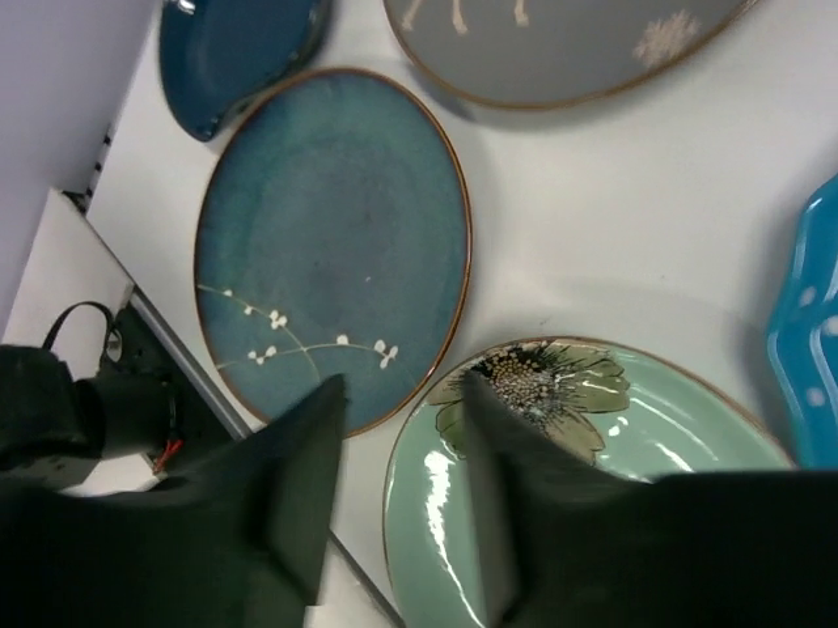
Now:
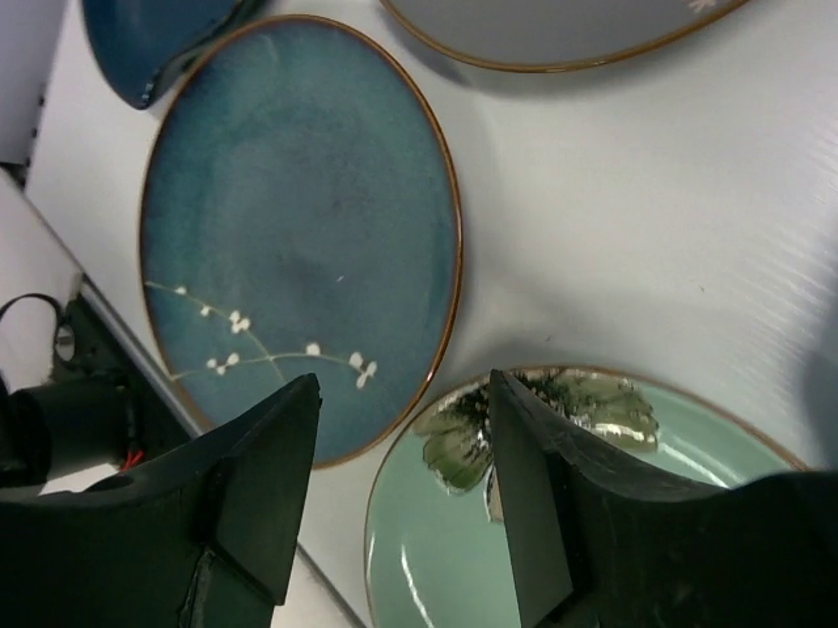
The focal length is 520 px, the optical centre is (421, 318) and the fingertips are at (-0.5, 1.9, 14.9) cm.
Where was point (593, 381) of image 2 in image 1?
[576, 350]
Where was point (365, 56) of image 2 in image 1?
[396, 99]
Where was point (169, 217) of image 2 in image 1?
[222, 231]
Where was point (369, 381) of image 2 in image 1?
[391, 362]
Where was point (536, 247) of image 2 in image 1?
[530, 247]
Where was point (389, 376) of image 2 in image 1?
[408, 356]
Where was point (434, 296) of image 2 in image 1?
[447, 289]
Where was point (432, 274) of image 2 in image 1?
[446, 272]
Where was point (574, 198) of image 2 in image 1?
[560, 207]
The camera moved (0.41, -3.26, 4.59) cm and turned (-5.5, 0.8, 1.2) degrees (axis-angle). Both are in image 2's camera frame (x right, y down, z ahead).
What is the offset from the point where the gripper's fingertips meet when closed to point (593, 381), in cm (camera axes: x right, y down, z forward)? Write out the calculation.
Same point in image 1: (576, 350)
Lens distortion: small
Corrected for the turn = (576, 350) rotated by (5.5, -0.8, -1.2) degrees = (568, 297)
Parallax in y = 297 - 381 = -84 px
Pixels from centre = 297 - 318 = -21 px
Depth = (focal length * move down - pixels from centre * move ahead) / parallax = (520 * (-3.26) - (-21) * 4.59) / (-84) = (-1695.2 - (-96.39)) / (-84) = -1598.81 / (-84) = 19.0 cm
Right of the camera = (x - centre x) * depth / focal length = (593 - 421) * 19.0 / 520 = 6.3 cm
Down from the camera = (y - centre y) * depth / focal length = (381 - 318) * 19.0 / 520 = 2.3 cm
From the fingertips = (right, down, depth) - fingertips = (6.3, 2.3, 19.0) - (-0.5, 1.9, 14.9) = (6.8, 0.4, 4.1) cm
Would the fingertips close on that exact spot? no
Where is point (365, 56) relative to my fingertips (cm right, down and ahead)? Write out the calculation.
Same point in image 1: (396, 99)
Lens distortion: small
Corrected for the turn = (396, 99) rotated by (5.5, -0.8, -1.2) degrees = (382, 38)
Parallax in y = 38 - 56 = -18 px
Pixels from centre = 38 - 318 = -280 px
Depth = (focal length * move down - pixels from centre * move ahead) / parallax = (520 * (-3.26) - (-280) * 4.59) / (-18) = (-1695.2 - (-1285.2)) / (-18) = -410 / (-18) = 22.8 cm
Right of the camera = (x - centre x) * depth / focal length = (365 - 421) * 22.8 / 520 = -2.5 cm
Down from the camera = (y - centre y) * depth / focal length = (56 - 318) * 22.8 / 520 = -11.5 cm
From the fingertips = (right, down, depth) - fingertips = (-2.5, -11.5, 22.8) - (-0.5, 1.9, 14.9) = (-2.0, -13.4, 7.9) cm
Would the fingertips close on that exact spot? no
